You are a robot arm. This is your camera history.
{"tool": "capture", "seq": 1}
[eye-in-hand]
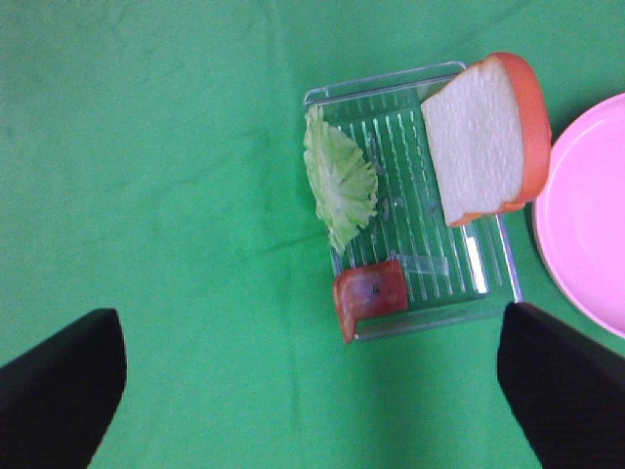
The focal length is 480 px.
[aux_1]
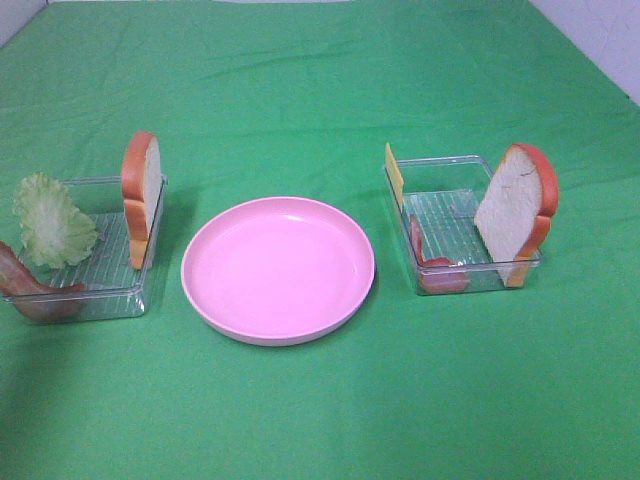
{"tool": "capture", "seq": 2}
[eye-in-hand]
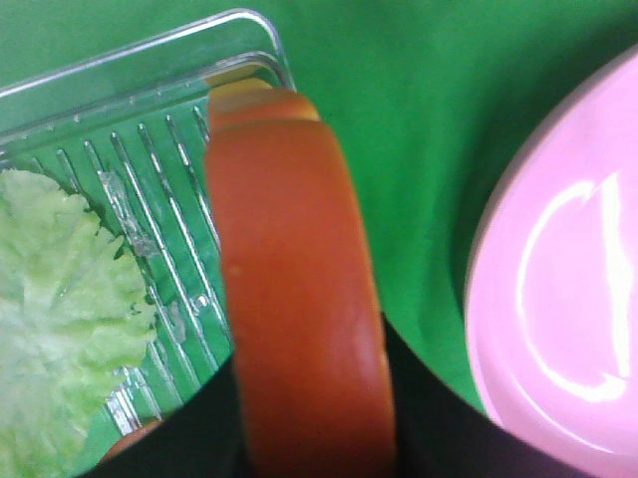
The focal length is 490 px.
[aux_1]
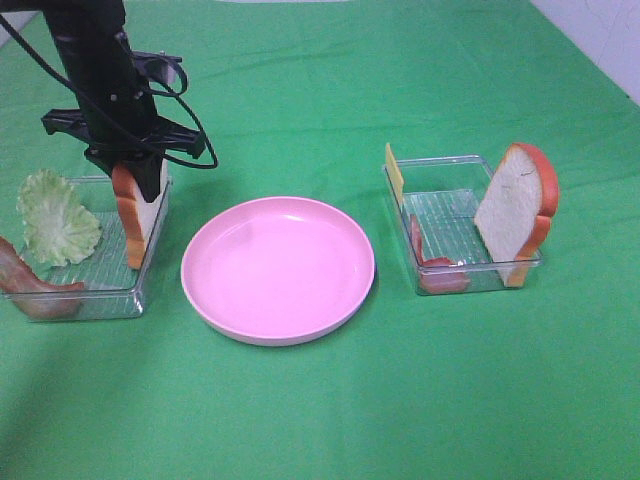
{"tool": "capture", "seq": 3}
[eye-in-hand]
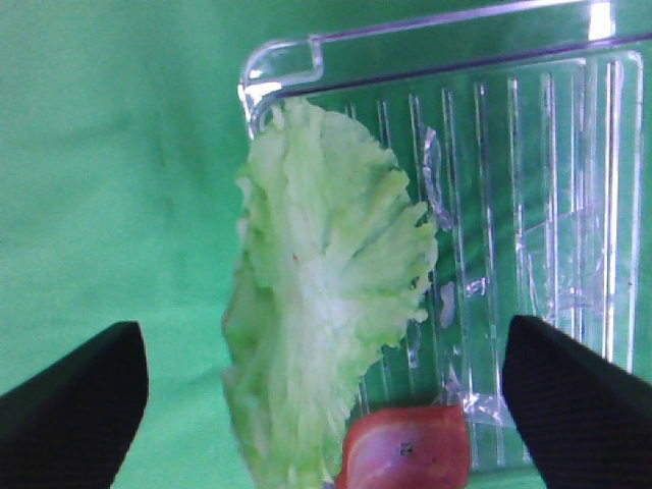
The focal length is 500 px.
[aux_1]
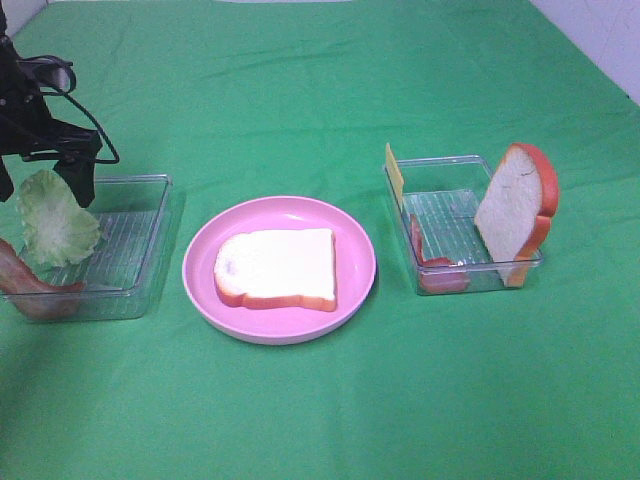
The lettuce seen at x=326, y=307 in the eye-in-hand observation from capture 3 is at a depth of 17 cm.
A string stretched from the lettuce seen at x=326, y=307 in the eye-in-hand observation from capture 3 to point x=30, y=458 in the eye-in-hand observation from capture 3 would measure 11 cm.
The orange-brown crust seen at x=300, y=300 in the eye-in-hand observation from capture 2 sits 6 cm from the camera.
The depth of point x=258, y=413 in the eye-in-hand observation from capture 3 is 12 cm.
